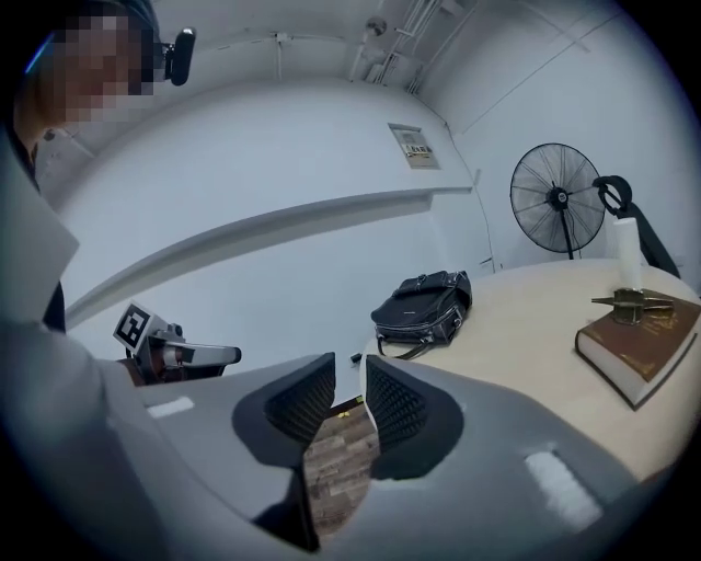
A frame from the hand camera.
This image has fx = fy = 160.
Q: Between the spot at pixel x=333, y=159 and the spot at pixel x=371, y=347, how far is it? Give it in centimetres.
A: approx. 115.5 cm
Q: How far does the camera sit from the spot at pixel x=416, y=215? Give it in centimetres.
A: approx. 131.1 cm
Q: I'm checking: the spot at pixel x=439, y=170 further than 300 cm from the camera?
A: no
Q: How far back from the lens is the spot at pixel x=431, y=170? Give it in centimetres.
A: approx. 123.5 cm
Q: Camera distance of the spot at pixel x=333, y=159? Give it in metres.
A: approx. 0.995 m
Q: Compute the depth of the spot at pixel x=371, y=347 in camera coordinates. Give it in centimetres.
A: approx. 49.7 cm
